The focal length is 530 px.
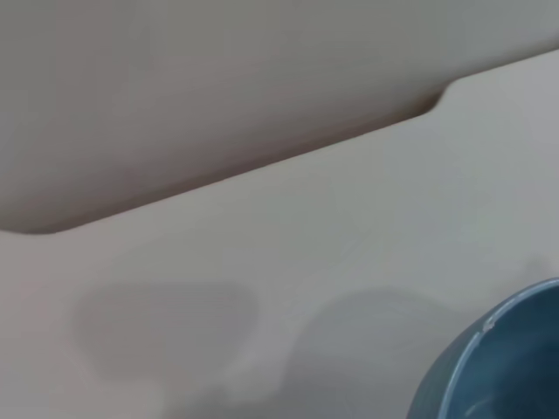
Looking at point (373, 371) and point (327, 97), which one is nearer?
point (373, 371)

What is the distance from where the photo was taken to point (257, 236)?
366mm

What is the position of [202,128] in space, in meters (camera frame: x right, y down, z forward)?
(-0.051, -0.060, 0.381)

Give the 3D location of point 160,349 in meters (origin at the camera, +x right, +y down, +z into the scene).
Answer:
(-0.066, 0.080, 0.312)

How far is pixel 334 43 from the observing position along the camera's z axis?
14.80 inches

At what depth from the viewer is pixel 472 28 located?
0.450 m

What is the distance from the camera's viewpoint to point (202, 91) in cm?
35.0

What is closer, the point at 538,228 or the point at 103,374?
the point at 103,374

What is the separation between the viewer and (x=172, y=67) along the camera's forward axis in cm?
32.0

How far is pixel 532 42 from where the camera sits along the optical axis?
1.699ft

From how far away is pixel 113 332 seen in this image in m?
0.314

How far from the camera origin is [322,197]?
0.394 metres

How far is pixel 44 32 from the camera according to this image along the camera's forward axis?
258mm

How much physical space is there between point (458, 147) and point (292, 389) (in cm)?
25.1

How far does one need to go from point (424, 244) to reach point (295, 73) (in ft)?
0.503

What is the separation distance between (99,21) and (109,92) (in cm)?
4.9

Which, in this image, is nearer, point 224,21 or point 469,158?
point 224,21

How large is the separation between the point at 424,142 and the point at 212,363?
253 mm

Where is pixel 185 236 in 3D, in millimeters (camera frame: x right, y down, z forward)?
(-59, 17, 358)

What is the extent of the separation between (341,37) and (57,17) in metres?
0.195

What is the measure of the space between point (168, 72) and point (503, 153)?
11.27 inches
